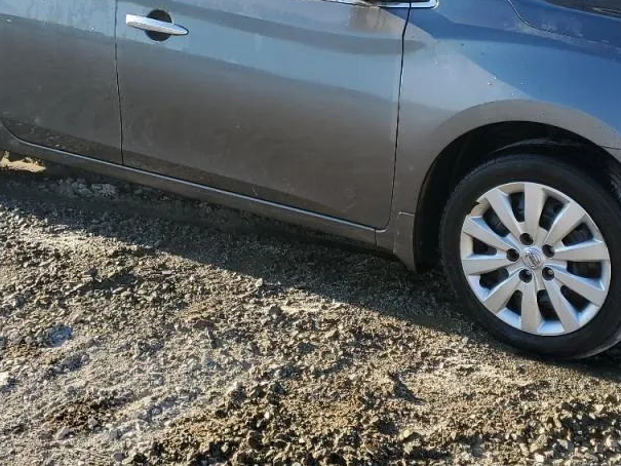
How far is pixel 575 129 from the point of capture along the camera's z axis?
3062 mm

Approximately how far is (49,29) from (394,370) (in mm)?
1987

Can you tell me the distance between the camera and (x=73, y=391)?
3.27 m

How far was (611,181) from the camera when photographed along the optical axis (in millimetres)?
3101

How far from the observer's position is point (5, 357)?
3.49 metres

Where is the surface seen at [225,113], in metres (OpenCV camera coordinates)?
(-0.31, -0.44, 3.75)

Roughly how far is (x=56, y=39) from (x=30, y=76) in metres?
0.25

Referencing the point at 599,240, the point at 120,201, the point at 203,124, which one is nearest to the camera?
the point at 599,240

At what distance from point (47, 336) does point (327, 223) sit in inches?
40.9

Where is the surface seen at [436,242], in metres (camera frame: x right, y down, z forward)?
(0.44, 0.03, 3.59)

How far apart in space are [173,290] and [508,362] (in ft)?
4.28

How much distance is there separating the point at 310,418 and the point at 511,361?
746 mm

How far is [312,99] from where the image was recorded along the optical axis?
11.6ft

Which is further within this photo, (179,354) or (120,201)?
(120,201)

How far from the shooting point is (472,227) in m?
3.34

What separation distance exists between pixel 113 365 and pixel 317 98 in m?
1.11

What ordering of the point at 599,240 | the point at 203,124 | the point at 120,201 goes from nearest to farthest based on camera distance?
the point at 599,240, the point at 203,124, the point at 120,201

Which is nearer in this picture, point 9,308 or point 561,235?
point 561,235

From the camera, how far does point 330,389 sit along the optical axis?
325 centimetres

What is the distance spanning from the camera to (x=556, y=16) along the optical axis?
3191 mm

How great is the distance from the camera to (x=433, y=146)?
332 centimetres

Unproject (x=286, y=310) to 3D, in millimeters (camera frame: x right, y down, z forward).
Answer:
(-83, 277, 3764)
